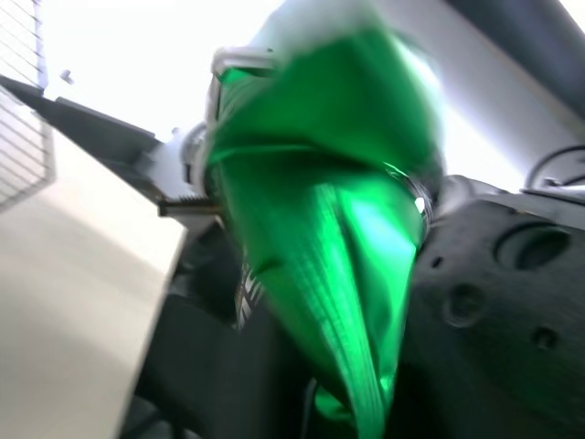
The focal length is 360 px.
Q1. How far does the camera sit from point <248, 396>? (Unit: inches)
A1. 3.7 in

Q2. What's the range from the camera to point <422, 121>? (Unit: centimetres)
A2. 11.8 cm

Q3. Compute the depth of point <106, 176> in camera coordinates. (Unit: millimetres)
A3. 671 mm

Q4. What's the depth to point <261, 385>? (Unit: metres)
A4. 0.093 m

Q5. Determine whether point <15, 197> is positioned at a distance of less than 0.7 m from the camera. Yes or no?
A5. Yes

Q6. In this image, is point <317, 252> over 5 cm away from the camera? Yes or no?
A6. Yes

